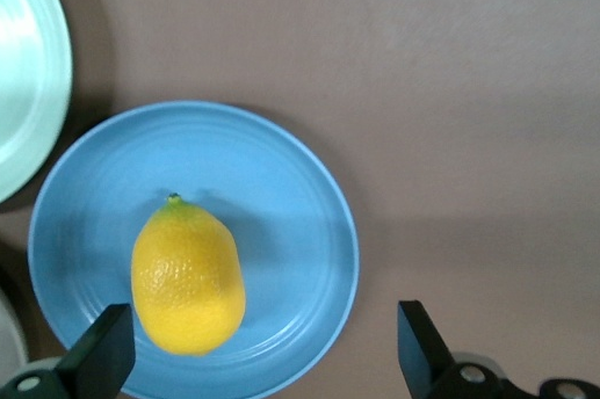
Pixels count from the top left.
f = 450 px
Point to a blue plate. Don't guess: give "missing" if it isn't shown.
(294, 201)
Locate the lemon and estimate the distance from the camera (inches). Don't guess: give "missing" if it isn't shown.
(188, 274), 9.1 inches
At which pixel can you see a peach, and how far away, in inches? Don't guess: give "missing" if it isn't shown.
missing
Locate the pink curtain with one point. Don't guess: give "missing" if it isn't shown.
missing
